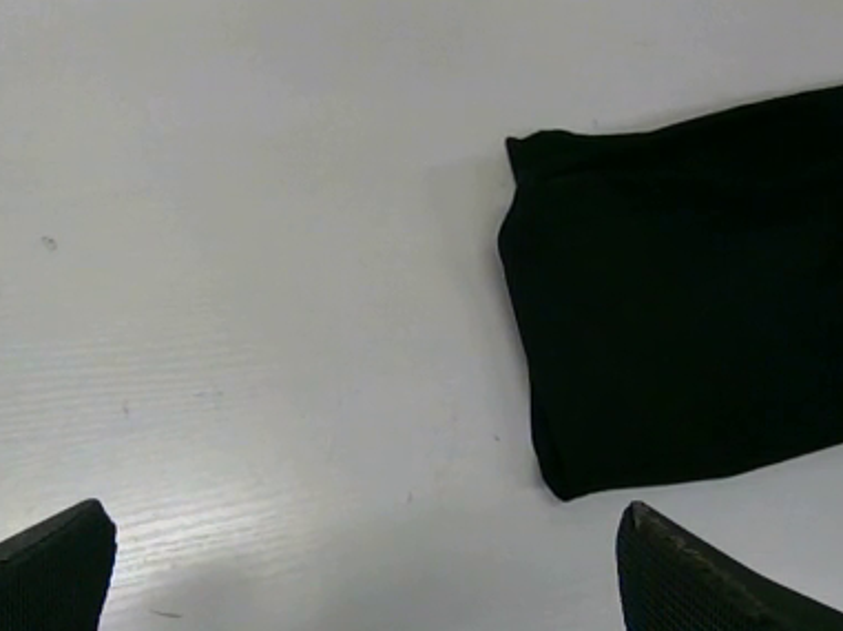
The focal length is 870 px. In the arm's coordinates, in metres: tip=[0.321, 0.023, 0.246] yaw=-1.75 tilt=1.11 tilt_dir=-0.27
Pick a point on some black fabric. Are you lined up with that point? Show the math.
Black fabric: at (755, 286)
Going straight down, the gripper lands at: (276, 574)
Offset right in the picture: about 0.231 m
Offset up in the picture: about 0.145 m
Picture right, in the arm's axes = (cos(yaw), sin(yaw)) = (cos(-1.75), sin(-1.75)) = (-0.178, -0.984)
Picture up, in the arm's axes = (-sin(yaw), cos(yaw)) = (0.984, -0.178)
Move = offset right * picture right + offset up * picture up = 0.231 * (-0.178, -0.984) + 0.145 * (0.984, -0.178) = (0.102, -0.253) m
Target = tip + move = (0.321, 0.023) + (0.102, -0.253) = (0.423, -0.230) m
Distance to move = sqrt(0.102^2 + (-0.253)^2) = 0.273 m
Lined up (within 0.02 m)? 0.273 >= 0.02, so no
